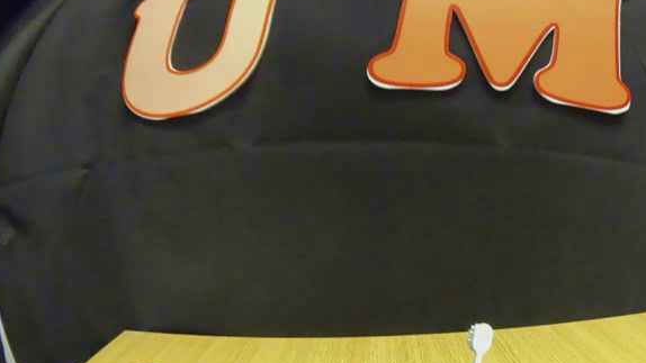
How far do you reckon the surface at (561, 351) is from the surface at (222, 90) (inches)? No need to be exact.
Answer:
25
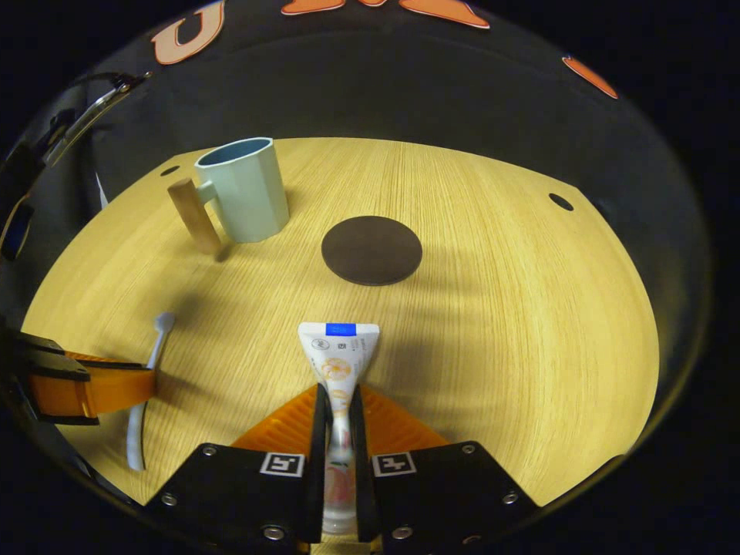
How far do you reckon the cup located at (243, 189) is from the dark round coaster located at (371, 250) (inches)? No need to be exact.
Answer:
5
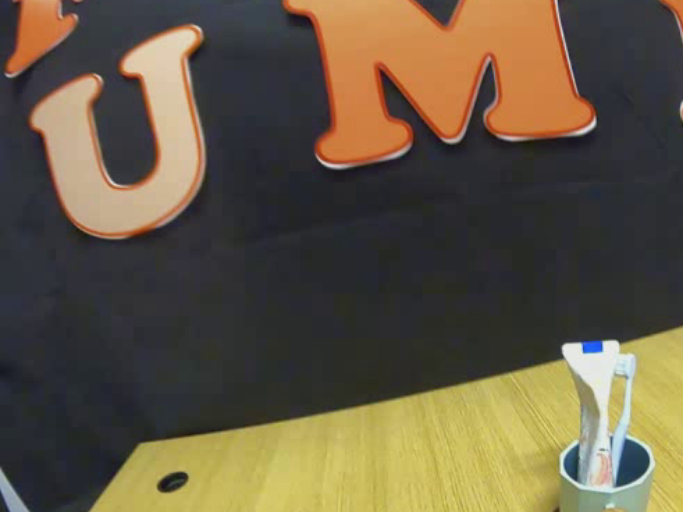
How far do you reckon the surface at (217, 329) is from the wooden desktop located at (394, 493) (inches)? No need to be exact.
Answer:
13
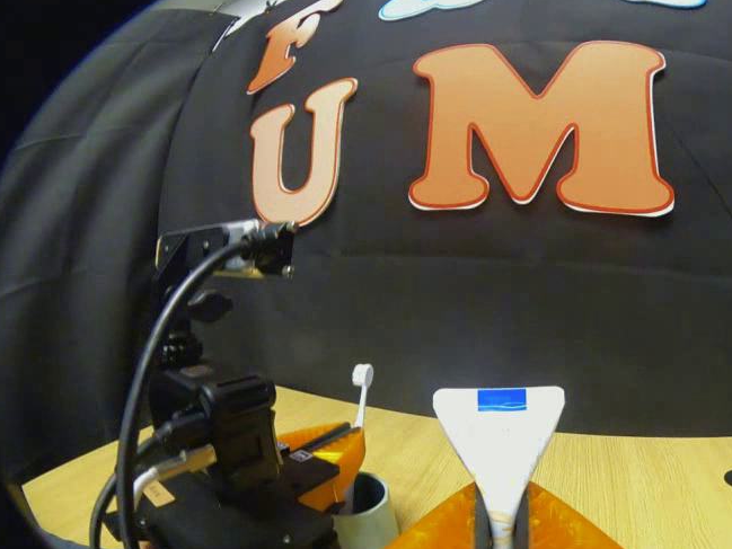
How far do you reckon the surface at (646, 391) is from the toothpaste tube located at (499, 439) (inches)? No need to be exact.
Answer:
16
